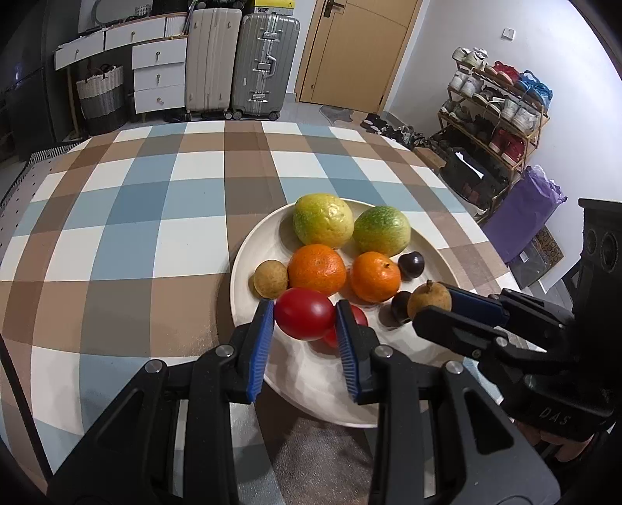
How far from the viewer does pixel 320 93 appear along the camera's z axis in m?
1.898

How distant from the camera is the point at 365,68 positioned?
175.9 centimetres

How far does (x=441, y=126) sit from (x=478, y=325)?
1851 mm

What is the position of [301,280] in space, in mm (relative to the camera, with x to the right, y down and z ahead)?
(-2, 25, 159)

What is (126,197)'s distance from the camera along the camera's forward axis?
208 mm

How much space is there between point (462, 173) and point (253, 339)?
0.927m

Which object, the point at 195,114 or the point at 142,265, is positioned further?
the point at 195,114

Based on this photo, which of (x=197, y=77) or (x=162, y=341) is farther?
(x=197, y=77)

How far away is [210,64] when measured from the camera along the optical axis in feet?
3.465

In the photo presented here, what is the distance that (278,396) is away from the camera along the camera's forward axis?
131 mm

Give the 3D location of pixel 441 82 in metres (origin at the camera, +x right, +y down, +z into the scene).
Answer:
(1.171, -1.372, 1.440)

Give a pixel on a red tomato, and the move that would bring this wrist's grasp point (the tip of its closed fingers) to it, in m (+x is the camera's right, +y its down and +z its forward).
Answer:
[304, 319], offset (0.000, 0.003, -0.016)

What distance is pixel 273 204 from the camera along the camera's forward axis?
0.248 metres

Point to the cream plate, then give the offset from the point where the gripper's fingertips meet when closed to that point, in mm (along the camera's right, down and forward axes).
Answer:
(311, 385), offset (5, 57, 4)

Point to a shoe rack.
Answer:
(498, 109)

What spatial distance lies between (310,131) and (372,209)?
264 mm

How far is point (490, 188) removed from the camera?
72.6cm

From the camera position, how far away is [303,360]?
14.7 centimetres

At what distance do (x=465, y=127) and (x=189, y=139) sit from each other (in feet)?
5.093

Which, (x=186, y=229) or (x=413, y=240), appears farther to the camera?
(x=413, y=240)
